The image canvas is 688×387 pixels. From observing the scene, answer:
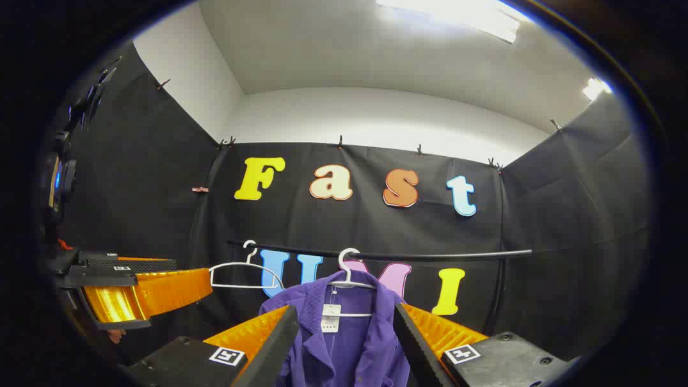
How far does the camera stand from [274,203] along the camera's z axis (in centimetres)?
104.7

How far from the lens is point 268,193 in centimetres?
107.3

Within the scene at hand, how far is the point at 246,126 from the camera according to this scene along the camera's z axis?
1.781m

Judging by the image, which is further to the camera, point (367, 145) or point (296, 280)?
point (367, 145)

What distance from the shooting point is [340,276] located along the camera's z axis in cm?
43.6

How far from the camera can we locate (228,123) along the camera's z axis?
5.999 feet

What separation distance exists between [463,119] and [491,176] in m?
1.083

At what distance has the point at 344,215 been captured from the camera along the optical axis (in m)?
1.015

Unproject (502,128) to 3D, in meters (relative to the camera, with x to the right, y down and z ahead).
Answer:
(1.944, -0.985, 1.856)

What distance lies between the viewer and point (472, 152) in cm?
159.7

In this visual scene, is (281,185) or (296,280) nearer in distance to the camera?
(296,280)

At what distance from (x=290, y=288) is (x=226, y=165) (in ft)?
3.614

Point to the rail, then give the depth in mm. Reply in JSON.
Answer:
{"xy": [445, 257], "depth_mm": 366}

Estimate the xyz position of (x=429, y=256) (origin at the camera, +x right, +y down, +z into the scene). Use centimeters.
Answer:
(17.6, 14.4, 37.8)

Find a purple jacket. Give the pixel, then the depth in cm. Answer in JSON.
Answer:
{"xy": [342, 355], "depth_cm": 35.3}

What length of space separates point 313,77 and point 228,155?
4.857ft

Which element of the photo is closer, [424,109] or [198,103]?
[198,103]

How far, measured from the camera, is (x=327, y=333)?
388 millimetres

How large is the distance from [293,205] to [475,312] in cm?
118.0

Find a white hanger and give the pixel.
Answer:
(348, 279)
